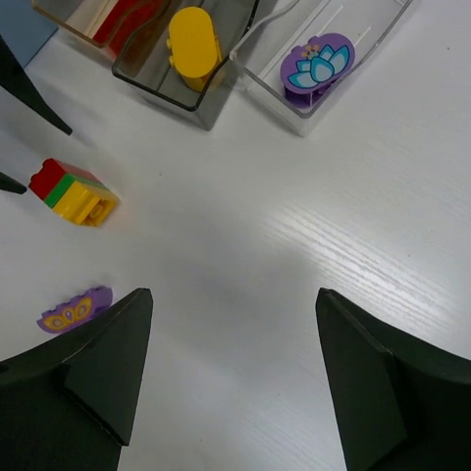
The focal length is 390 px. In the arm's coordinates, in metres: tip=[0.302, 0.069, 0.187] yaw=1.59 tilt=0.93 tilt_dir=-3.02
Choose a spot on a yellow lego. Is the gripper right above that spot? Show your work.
Yellow lego: pixel (192, 44)
Going straight down, the gripper lands at: (268, 278)
Offset right in the picture ≈ -0.059 m
Offset up in the picture ≈ 0.201 m
Picture right, in the arm's axes = (cos(yaw), sin(yaw)) = (cos(1.59), sin(1.59)) = (-0.019, 1.000)
Picture up, in the arm's axes = (-sin(yaw), cos(yaw)) = (-1.000, -0.019)
Move = offset right * picture right + offset up * picture up = -0.059 * (-0.019, 1.000) + 0.201 * (-1.000, -0.019) = (-0.200, -0.063) m
Goal = tip + move = (0.302, 0.069) + (-0.200, -0.063) = (0.102, 0.006) m
Distance to move = sqrt((-0.200)^2 + (-0.063)^2) = 0.210 m
Lined up (within 0.02 m)? 0.210 >= 0.02, so no
